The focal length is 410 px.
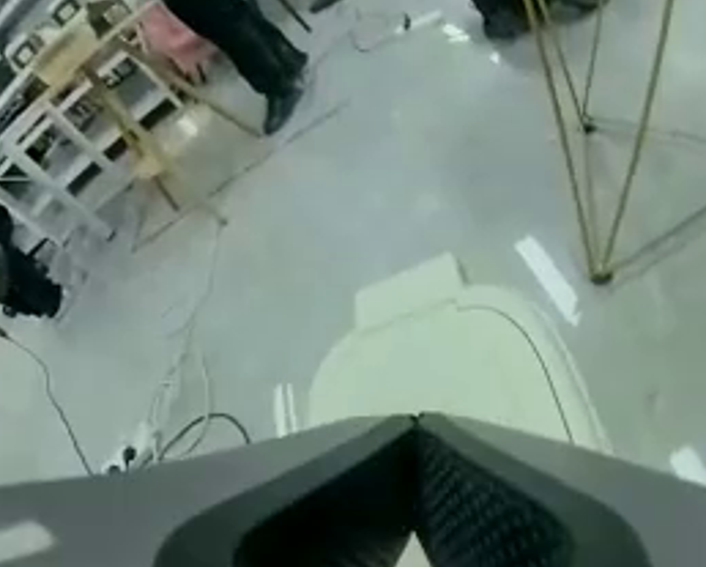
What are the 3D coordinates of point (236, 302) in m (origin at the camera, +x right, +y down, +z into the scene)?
(-0.335, 0.059, 1.200)

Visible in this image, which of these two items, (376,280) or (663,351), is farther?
(376,280)

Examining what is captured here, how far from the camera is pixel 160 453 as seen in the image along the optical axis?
1.046 metres

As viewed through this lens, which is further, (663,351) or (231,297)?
(231,297)

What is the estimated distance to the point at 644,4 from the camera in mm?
915

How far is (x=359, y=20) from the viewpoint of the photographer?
2.054 m

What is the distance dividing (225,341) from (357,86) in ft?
3.631

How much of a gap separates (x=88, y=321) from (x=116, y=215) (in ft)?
2.804

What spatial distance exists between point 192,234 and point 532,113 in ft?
4.274

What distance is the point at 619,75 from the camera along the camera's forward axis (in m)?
0.846

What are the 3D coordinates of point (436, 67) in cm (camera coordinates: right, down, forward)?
(28.8, -77.7, 132.8)

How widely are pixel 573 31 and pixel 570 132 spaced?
50.5 centimetres

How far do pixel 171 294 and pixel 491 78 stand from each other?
130.3cm

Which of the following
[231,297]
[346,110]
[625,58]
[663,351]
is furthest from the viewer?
[346,110]

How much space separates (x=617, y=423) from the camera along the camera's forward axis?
21.18 inches

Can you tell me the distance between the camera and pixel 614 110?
0.806 meters

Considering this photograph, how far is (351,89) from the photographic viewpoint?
5.142ft

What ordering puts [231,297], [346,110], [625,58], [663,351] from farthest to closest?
[346,110], [231,297], [625,58], [663,351]

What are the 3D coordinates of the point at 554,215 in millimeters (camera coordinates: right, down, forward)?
(412, -133, 773)

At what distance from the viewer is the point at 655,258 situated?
2.009 ft

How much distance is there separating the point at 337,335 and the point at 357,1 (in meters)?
2.397

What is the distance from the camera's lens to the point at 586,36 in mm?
984

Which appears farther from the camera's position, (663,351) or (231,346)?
(231,346)
